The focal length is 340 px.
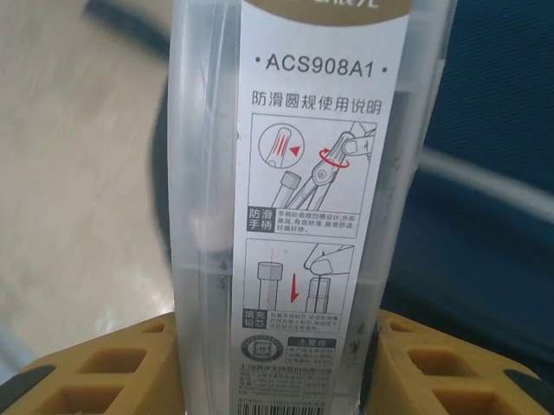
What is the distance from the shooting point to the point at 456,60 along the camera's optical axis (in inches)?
6.08

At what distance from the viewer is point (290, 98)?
58mm

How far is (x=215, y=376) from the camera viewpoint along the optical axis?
7.6 centimetres

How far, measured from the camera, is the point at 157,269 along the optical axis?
0.25 metres

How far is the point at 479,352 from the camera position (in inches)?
2.72

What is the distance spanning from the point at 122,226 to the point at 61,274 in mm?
64

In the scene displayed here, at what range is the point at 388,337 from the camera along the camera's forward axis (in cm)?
7.5

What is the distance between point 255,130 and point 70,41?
1.084 feet

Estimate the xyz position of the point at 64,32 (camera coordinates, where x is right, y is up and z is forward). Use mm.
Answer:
(-191, 157, 307)

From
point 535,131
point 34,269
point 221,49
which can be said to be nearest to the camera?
point 221,49

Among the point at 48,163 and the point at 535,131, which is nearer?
the point at 535,131

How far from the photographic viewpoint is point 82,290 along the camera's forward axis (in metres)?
0.26

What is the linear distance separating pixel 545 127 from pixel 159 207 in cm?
23.1

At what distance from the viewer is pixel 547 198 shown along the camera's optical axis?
0.444ft

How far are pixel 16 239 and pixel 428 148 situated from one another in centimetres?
31.5

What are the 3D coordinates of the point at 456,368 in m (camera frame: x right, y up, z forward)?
(0.037, -0.033, 0.069)

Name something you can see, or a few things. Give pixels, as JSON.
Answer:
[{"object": "clear compass case", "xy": [294, 173]}]

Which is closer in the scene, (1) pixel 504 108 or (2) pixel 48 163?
(1) pixel 504 108
